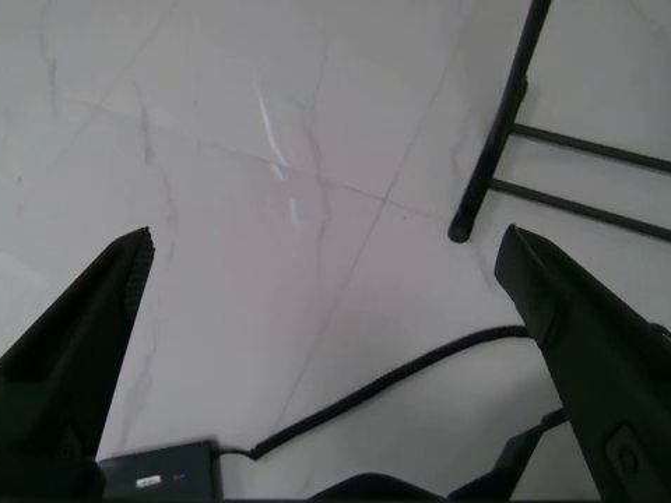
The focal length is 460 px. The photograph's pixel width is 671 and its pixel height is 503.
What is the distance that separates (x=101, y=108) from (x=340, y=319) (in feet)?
2.680

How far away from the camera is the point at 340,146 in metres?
0.998

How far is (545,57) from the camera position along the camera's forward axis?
104.3 centimetres

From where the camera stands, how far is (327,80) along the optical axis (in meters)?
1.074

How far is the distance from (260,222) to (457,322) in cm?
42.8

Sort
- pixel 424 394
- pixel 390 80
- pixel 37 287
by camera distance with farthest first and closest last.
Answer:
pixel 390 80, pixel 37 287, pixel 424 394

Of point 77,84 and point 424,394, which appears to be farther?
point 77,84

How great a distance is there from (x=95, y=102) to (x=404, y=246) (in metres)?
0.860

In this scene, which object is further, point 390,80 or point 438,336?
point 390,80

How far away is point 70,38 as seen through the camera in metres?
1.213

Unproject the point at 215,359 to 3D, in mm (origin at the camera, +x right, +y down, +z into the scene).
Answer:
(-225, 205, 838)

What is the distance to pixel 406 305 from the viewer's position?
0.848 m

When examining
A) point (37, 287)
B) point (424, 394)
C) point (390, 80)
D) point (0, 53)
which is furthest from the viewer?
point (0, 53)

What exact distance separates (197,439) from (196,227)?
16.64 inches

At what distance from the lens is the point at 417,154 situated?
0.973 metres

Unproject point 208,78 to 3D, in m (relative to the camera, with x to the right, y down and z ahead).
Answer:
(-0.316, -0.431, 1.109)

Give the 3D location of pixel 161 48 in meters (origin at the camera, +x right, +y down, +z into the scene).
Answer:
(-0.462, -0.541, 1.165)

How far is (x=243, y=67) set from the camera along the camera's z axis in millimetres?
1113

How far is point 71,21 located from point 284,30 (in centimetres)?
64.5

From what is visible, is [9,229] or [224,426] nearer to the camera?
[224,426]

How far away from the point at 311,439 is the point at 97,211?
0.677 m

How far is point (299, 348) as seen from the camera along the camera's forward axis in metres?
0.834

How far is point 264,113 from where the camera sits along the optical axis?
1.050 meters
